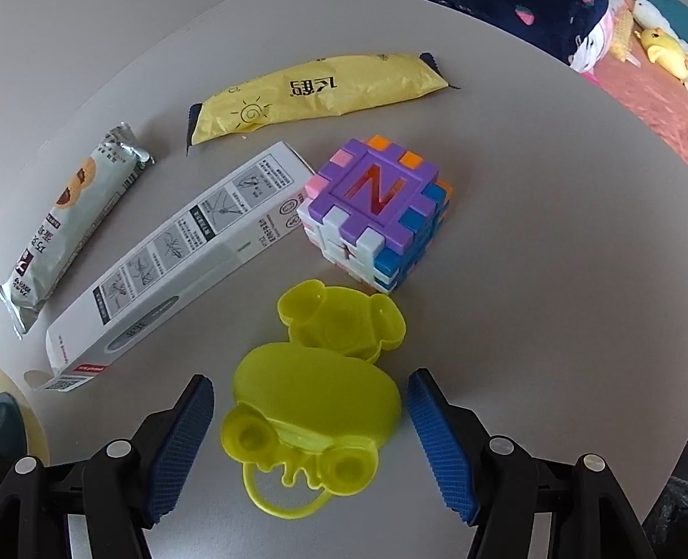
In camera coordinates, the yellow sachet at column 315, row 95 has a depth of 16.0 centimetres.
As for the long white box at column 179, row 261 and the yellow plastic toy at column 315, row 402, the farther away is the long white box.
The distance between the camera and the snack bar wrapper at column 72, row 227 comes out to 14.5 centimetres.
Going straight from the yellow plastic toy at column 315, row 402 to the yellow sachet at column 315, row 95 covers 14.5 centimetres.
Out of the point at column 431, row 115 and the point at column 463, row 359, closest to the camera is the point at column 463, row 359.
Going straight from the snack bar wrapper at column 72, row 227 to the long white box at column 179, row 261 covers 9.1 centimetres.
